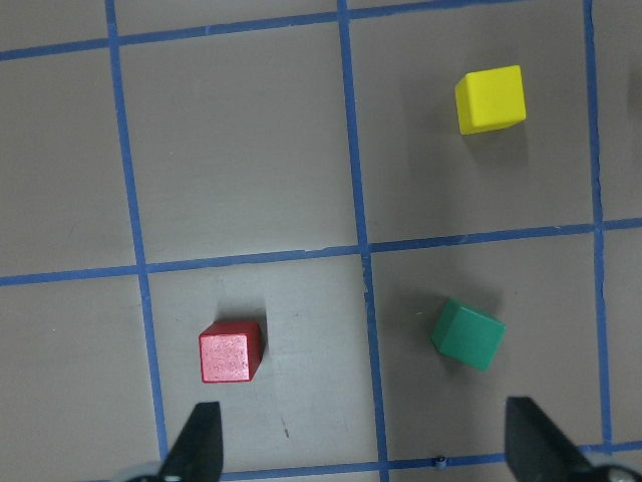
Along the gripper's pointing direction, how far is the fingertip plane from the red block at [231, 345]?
0.284 metres
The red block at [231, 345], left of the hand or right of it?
left
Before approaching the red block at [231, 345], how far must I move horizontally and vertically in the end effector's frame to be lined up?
left by 0.104 metres / down by 0.075 metres
